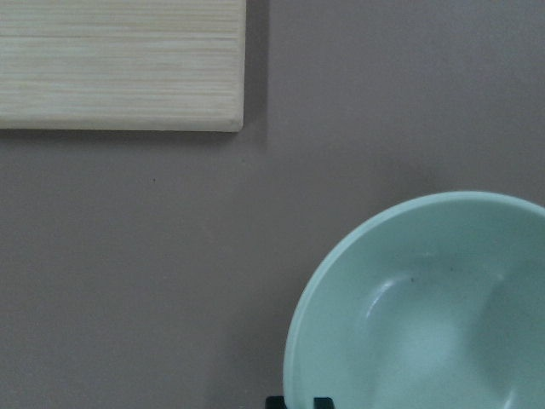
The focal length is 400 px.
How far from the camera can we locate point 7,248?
0.653ft

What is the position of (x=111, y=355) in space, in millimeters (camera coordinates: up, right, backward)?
(-74, -80, -196)

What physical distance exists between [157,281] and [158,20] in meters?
0.127

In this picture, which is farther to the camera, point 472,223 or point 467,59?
point 467,59

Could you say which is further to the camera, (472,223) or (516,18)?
(516,18)

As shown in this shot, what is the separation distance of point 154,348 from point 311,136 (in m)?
0.132

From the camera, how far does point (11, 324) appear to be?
0.197m

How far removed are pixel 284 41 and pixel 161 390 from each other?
18.6 cm

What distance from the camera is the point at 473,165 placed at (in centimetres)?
20.0

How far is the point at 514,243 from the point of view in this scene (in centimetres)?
17.6

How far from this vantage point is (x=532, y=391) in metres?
0.186

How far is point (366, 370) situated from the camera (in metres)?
0.192

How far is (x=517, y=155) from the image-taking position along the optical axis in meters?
0.200

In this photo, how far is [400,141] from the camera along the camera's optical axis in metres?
0.200

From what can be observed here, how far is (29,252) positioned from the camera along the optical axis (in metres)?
0.199

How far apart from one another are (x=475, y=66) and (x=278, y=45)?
10.1 cm

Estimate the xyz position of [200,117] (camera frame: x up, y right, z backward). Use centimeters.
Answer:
(4.2, -3.4, -18.7)

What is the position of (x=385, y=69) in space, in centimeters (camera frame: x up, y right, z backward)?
(7.0, 5.7, -20.2)

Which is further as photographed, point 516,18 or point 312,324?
point 516,18

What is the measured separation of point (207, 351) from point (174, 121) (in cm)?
11.3

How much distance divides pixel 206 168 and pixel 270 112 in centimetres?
4.3
